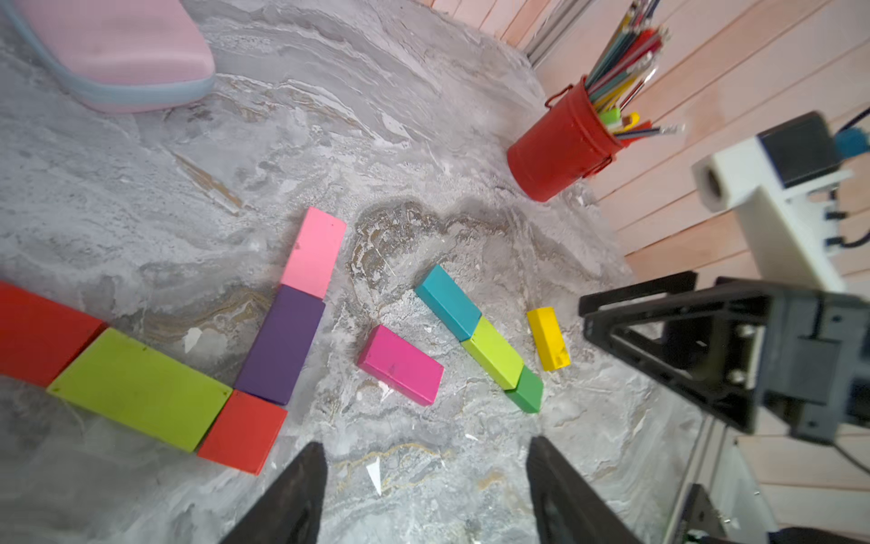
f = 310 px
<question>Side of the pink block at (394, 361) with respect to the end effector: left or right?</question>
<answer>left</answer>
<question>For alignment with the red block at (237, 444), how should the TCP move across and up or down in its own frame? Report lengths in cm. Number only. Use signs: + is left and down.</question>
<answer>9.3, 4.7</answer>
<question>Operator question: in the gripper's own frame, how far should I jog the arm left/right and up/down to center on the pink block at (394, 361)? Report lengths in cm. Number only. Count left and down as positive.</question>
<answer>2.3, 5.5</answer>
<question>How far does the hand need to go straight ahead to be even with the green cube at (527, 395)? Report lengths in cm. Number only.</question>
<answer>13.7</answer>
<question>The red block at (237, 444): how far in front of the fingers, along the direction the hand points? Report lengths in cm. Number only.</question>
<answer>3.6</answer>
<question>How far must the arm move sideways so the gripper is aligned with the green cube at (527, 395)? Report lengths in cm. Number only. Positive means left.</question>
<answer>-9.0</answer>
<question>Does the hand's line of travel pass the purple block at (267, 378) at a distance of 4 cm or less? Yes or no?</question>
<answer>No</answer>
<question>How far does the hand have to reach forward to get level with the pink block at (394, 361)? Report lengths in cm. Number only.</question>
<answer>10.2</answer>
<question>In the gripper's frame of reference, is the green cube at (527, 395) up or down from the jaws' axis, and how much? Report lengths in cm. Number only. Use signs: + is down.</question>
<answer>12.3</answer>
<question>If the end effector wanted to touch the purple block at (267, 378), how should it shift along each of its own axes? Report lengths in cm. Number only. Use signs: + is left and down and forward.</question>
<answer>8.6, 3.2, 6.2</answer>
